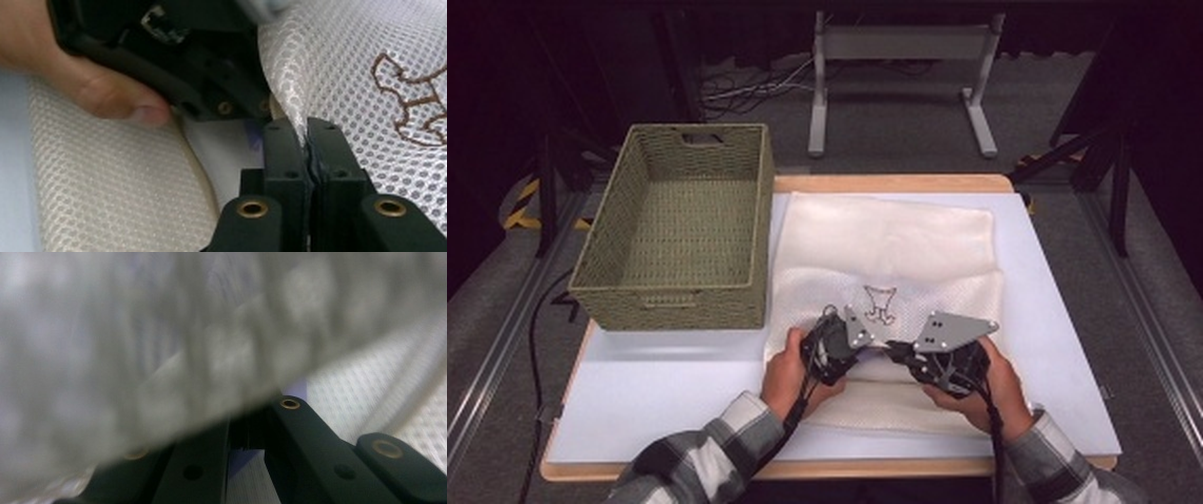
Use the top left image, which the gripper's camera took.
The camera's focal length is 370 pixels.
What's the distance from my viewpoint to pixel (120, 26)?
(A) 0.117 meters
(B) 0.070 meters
(A)
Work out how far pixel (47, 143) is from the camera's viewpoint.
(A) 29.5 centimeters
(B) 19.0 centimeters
(B)
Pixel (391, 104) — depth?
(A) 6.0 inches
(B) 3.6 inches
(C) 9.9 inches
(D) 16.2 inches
(A)
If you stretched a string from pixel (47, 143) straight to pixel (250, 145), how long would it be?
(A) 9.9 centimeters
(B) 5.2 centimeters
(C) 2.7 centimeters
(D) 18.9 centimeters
(A)
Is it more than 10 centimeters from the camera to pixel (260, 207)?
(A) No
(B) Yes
(A)
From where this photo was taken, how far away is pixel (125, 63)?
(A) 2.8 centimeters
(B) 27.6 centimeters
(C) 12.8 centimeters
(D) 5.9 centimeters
(C)
